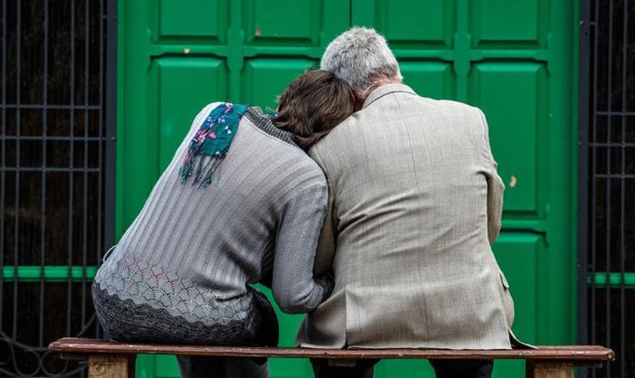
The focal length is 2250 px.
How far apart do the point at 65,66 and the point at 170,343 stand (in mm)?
3834

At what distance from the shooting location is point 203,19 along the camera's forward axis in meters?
10.5

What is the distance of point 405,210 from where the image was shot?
6780 millimetres

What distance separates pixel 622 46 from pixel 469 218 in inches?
155

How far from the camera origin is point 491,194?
7.02 m

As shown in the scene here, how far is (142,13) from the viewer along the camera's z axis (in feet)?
34.5

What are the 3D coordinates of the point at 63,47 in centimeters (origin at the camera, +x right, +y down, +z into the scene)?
(-118, -66, 1050)

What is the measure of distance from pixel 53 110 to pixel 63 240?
1.98 feet

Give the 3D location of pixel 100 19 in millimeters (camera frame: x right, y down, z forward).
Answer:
(-1010, -789, 10467)

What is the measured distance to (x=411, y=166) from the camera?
6811 mm

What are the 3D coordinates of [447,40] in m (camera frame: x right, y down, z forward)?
(0.61, -0.70, 10.57)

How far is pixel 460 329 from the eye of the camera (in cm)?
682

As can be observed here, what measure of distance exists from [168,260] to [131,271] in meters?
0.12

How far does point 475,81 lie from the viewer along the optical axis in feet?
34.6

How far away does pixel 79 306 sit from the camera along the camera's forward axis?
1048cm

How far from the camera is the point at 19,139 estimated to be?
10420mm

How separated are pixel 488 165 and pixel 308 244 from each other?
26.1 inches

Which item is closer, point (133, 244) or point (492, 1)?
point (133, 244)

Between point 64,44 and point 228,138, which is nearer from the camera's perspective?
point 228,138

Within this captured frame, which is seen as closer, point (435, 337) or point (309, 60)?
point (435, 337)

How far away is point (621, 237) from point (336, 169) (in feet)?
12.8
